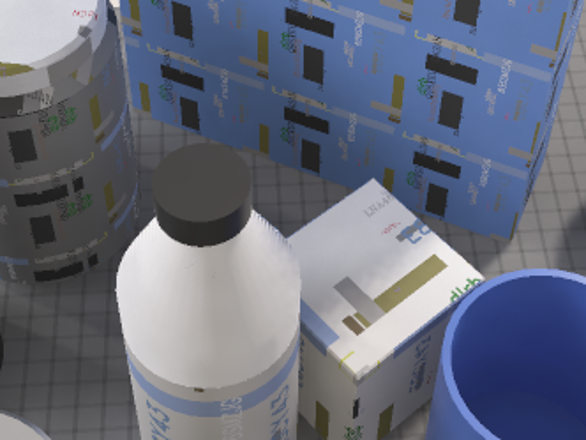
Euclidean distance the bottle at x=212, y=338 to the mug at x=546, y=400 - 18.9 cm.
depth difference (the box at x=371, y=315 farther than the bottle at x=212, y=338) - 7.5 cm.
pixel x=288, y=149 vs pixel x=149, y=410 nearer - Pixel x=149, y=410.
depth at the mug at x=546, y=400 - 54.2 cm.
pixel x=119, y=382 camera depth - 55.1 cm.
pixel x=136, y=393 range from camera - 46.5 cm.
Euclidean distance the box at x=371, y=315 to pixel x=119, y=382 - 12.5 cm.
